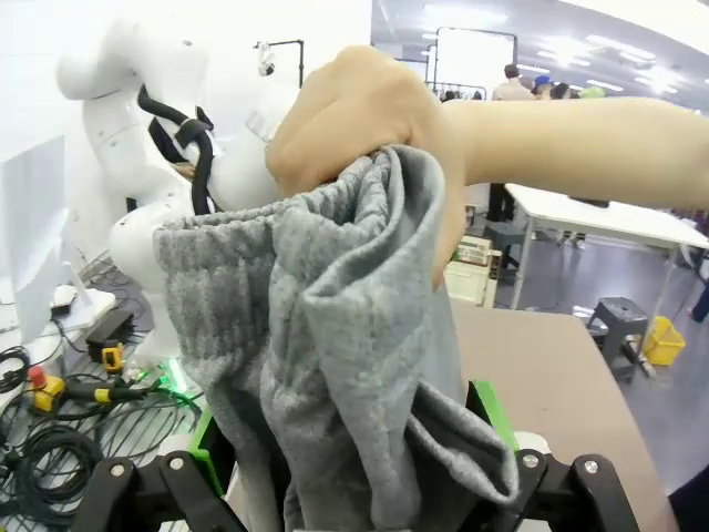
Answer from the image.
Q1. I'd like the distance from the camera to point (660, 229). I need it in metres. Round it.
A1. 1.6 m or so.

Q2. Length of the straight line joining point (171, 205) and point (586, 311), in metres? Round it.
A2. The distance is about 2.4 m.

Q3. what is distance between point (586, 220) and point (660, 229)
I need it in metres. Round it.
A3. 0.5 m

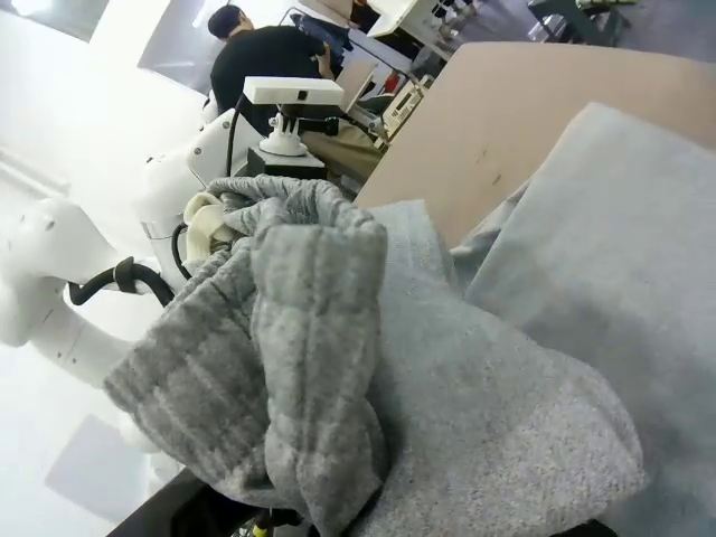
Q4. I'd like the distance from the camera to point (536, 115). I need it in metres. Round it.
A4. 0.4 m or so.

Q5. Length of the straight line joining point (342, 260) and point (480, 212), in metres? Round it.
A5. The distance is about 0.3 m.

Q6. what is distance between point (536, 115) and point (565, 255)
I need it in metres. Round it.
A6. 0.2 m

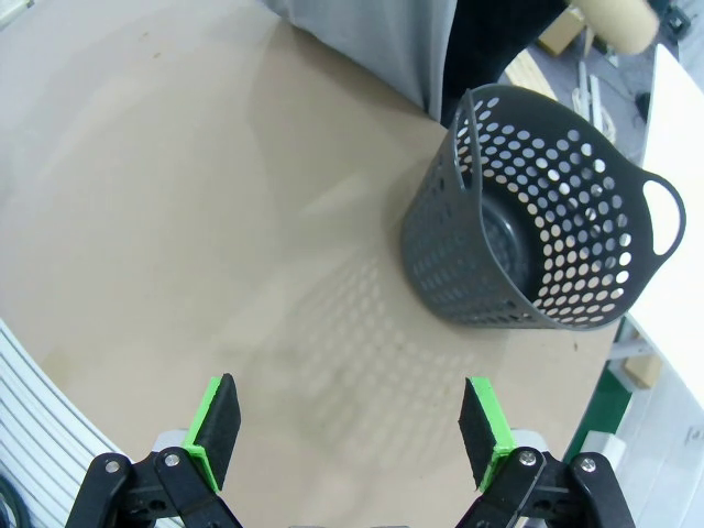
Q7. I'd like the distance from the camera to point (36, 266). I need it in metres. Round it.
A7. 0.4 m or so.

Q8. Length of the straight line joining point (10, 354) and point (85, 45), in metres? Round it.
A8. The distance is about 0.5 m.

Q9. what is distance between point (36, 266) and point (573, 98)
I need it in metres. Round it.
A9. 2.6 m

